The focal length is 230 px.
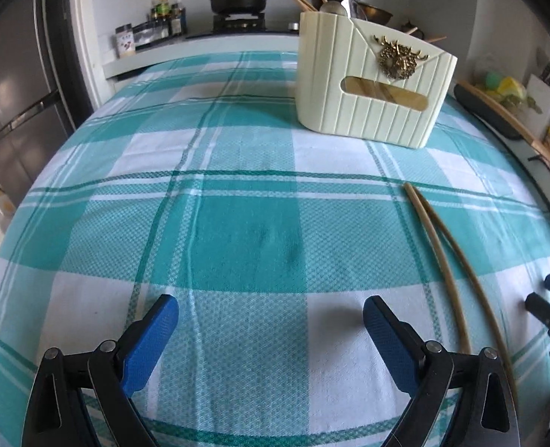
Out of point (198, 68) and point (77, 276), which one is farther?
point (198, 68)

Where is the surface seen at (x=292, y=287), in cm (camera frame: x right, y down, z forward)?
(0.9, 3.4, 12.2)

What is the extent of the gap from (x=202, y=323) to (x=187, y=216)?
0.241 ft

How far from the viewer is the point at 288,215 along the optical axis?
0.15 meters

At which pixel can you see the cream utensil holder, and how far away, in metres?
(369,86), 0.177 metres

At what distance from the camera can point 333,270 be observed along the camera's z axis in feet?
0.42

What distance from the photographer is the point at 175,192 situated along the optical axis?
0.16 meters

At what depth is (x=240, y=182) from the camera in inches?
6.73

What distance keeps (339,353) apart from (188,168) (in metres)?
0.17

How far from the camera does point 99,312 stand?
3.98 inches

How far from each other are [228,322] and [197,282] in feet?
0.10

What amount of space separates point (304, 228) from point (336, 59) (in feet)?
0.50

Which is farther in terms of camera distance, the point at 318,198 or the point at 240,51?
the point at 240,51

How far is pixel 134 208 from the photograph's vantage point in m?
0.15

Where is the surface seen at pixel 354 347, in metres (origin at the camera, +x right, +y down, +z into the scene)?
(0.041, 0.062, 0.100)

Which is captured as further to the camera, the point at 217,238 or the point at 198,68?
the point at 198,68

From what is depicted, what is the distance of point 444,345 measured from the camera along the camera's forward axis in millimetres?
95

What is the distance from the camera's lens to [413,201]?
16.5cm

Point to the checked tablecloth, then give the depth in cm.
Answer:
(242, 232), 14.3 cm
